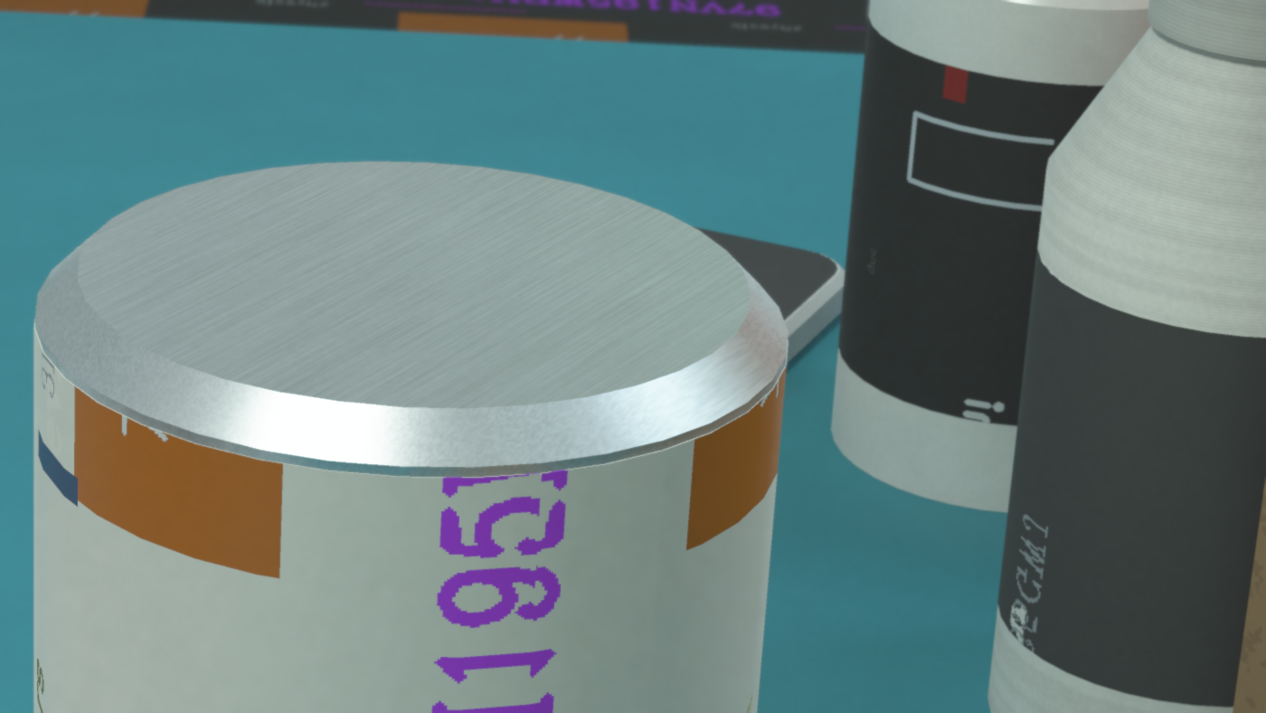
**the depth at the spot at pixel [1018, 299]? Tell me briefly.**
Close to 57.3 centimetres.

**the depth at the spot at pixel [263, 162]? Tell me briefly.**
Close to 71.6 centimetres.

**the depth at the spot at pixel [23, 570]? Tell me briefly.**
Close to 54.5 centimetres.

**the depth at the spot at pixel [791, 366]? Tell me briefly.**
Close to 63.7 centimetres.

